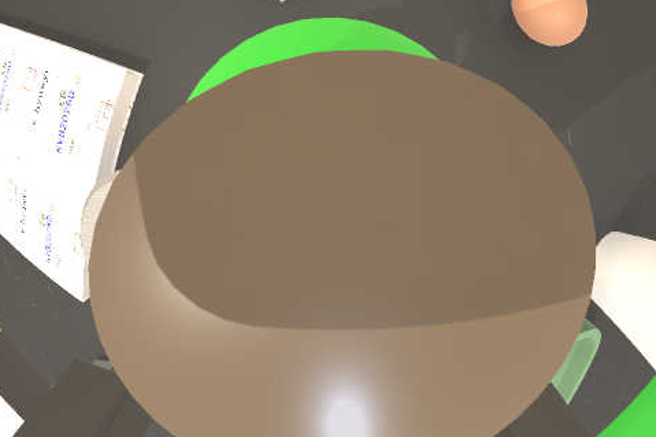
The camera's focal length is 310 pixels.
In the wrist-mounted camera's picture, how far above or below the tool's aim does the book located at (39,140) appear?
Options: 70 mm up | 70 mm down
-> 70 mm up
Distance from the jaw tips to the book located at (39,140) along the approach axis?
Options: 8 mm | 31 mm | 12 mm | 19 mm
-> 31 mm
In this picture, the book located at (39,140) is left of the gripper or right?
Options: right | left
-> left
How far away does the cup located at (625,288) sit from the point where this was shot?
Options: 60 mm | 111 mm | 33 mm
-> 111 mm
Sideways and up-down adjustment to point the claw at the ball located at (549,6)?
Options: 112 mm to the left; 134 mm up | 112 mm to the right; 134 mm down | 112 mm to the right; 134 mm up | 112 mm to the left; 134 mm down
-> 112 mm to the right; 134 mm up
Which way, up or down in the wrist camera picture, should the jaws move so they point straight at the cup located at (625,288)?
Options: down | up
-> down
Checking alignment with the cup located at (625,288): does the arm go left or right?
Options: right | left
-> right
